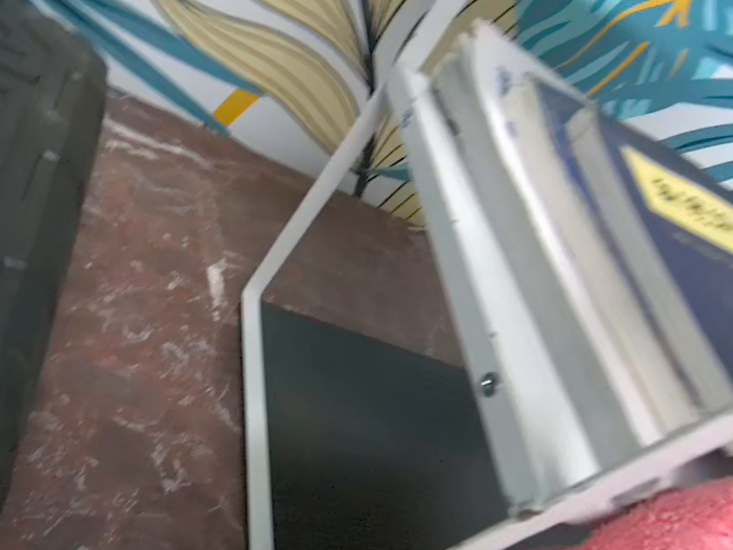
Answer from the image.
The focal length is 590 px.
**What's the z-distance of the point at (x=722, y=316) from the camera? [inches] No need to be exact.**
Approximately 8 in.

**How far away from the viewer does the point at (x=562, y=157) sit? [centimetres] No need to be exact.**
Estimated at 24 cm.

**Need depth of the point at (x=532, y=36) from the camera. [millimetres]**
About 535 mm from the camera.

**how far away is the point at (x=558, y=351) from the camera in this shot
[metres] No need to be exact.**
The point at (x=558, y=351) sits about 0.20 m away.

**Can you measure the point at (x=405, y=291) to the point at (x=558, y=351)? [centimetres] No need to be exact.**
32 cm or so.

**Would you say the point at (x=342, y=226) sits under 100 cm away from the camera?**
Yes

